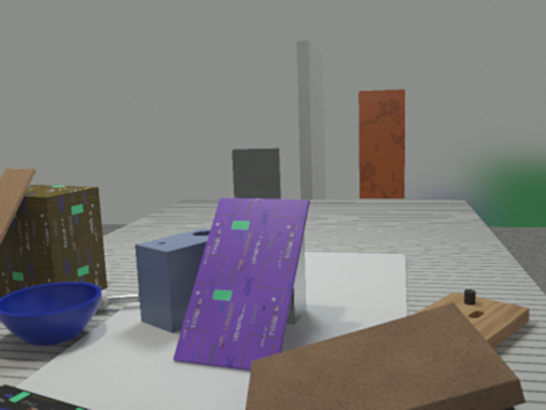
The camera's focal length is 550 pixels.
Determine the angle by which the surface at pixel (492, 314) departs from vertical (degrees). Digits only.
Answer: 90
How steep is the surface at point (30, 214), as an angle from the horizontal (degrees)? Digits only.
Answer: 90
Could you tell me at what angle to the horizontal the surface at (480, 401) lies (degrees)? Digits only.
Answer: 90
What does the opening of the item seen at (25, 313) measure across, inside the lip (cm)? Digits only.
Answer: 8.5
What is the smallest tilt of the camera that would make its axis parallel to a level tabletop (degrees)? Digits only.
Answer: 10
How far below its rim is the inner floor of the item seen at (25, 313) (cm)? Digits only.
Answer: 3.1
